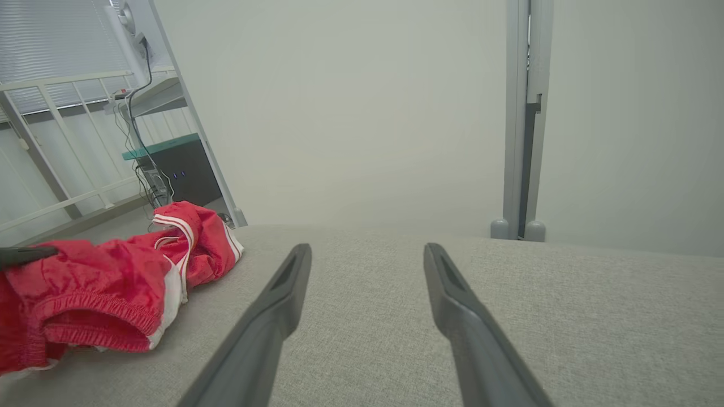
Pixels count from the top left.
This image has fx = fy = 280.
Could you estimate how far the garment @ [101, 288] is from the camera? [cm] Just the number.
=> 26.5
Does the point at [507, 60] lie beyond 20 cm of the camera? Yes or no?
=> yes
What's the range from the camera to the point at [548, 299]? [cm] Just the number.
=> 24.1
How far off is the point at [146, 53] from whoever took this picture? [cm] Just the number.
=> 125.2
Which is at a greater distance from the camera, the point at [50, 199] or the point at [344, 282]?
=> point at [50, 199]
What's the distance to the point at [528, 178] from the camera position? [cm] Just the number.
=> 58.3
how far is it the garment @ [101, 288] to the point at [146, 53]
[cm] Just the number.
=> 151.4
